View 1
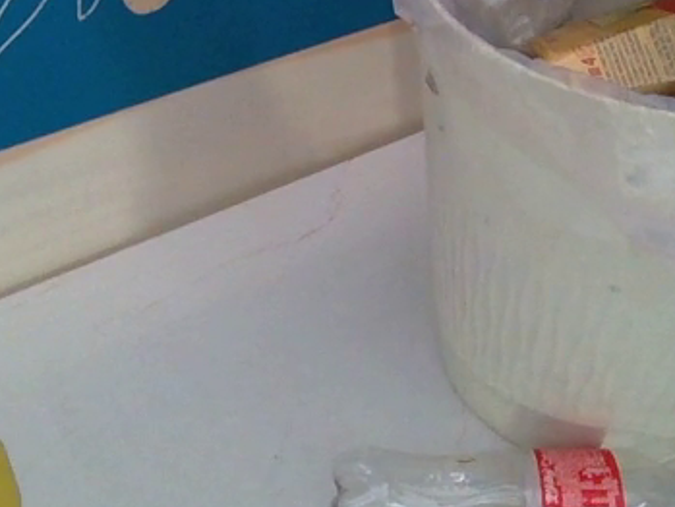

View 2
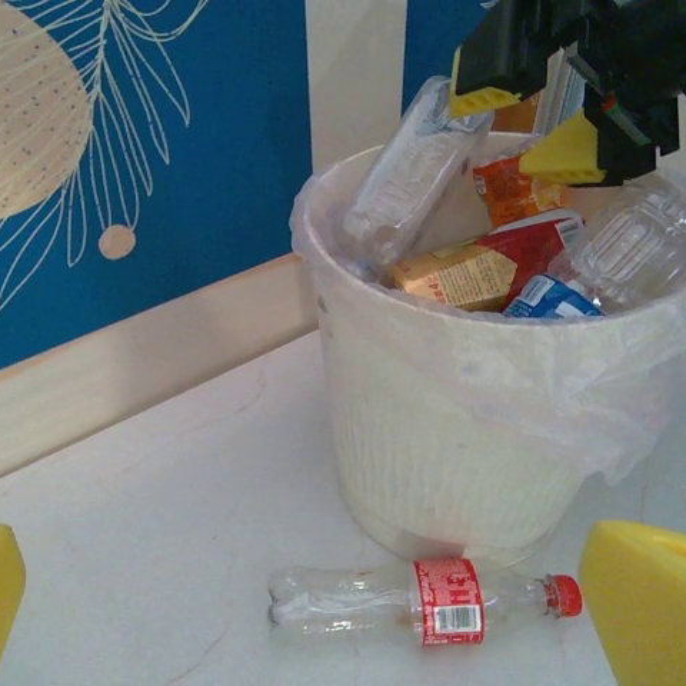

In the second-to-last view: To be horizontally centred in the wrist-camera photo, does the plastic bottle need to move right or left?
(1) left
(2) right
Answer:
1
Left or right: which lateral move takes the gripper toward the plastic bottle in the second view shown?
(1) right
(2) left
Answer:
1
